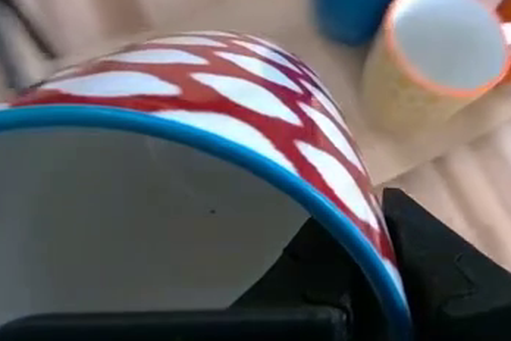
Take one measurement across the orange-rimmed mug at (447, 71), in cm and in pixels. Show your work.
Real size ≈ 7.7 cm
Endpoints: (381, 35), (485, 92)
Size in the image = √((485 - 381)² + (92 - 35)²) = 119 px
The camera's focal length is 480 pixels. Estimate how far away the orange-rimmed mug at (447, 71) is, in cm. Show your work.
Depth = focal length · real size / size in the image = 480 · 7.7 / 119 = 31.1 cm
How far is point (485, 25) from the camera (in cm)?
32.1
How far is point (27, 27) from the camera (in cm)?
42.0
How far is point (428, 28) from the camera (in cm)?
33.3
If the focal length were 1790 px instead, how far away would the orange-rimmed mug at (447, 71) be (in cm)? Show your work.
Depth = focal length · real size / size in the image = 1790 · 7.7 / 119 = 115.8 cm
